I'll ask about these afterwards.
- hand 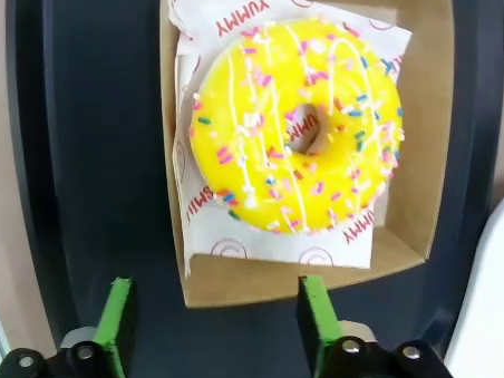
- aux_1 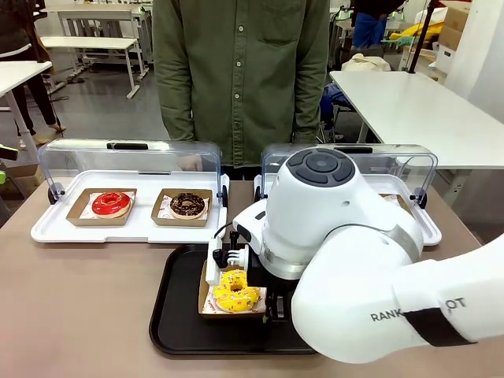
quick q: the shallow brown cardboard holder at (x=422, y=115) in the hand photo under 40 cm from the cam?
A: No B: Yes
B: Yes
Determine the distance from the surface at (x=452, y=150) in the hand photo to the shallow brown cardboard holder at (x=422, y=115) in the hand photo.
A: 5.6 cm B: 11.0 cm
A: 5.6 cm
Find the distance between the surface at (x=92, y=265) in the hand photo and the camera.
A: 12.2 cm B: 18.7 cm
B: 18.7 cm
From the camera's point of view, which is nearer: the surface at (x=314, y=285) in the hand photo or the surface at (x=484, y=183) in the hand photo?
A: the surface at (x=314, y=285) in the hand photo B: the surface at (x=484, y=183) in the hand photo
A: the surface at (x=314, y=285) in the hand photo
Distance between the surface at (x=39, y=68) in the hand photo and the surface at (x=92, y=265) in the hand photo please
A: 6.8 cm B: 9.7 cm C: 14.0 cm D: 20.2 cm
B: 9.7 cm
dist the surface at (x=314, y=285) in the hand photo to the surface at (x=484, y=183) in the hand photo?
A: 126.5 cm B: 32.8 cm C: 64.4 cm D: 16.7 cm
D: 16.7 cm
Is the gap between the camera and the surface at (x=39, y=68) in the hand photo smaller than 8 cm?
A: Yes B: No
B: No
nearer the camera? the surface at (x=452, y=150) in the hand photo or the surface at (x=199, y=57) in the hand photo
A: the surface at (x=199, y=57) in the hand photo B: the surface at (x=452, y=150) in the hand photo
A: the surface at (x=199, y=57) in the hand photo
